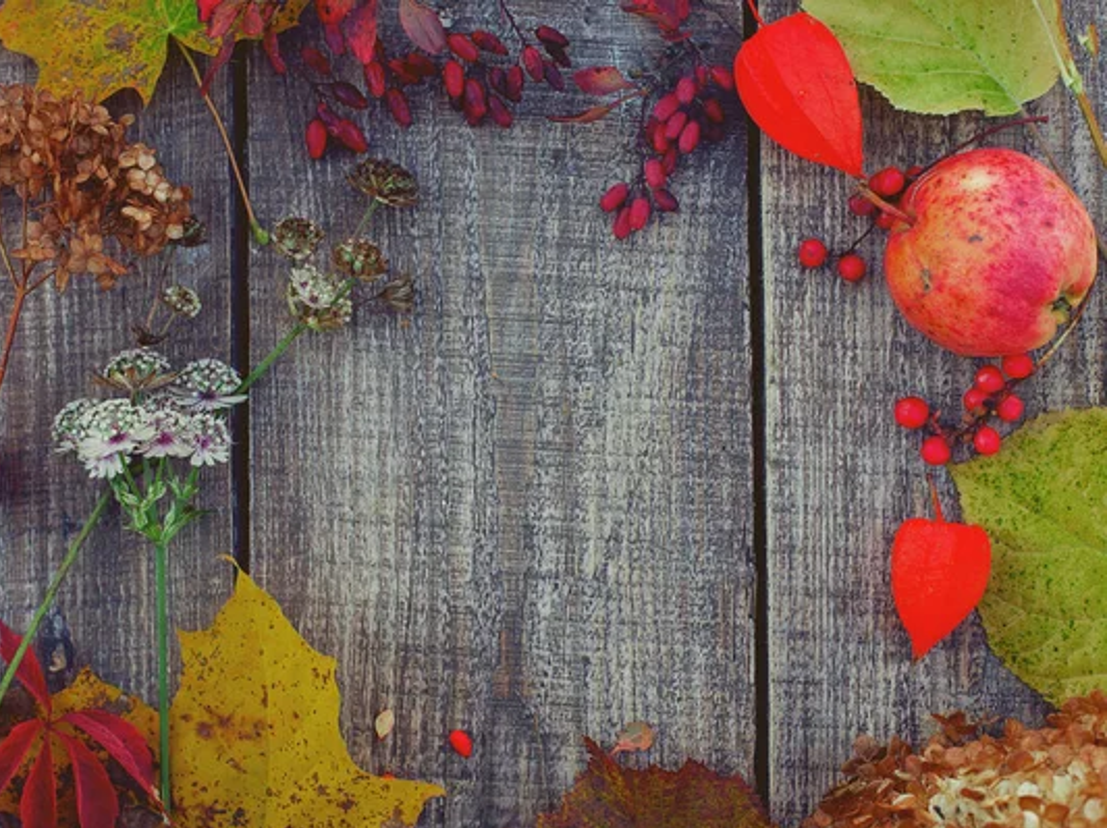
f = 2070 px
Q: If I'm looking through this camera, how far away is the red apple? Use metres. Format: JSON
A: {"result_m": 0.67}
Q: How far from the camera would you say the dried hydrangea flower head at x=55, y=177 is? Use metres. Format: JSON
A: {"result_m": 0.66}
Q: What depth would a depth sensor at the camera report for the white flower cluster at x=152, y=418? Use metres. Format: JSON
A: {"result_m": 0.68}
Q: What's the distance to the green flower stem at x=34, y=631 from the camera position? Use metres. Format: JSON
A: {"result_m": 0.69}
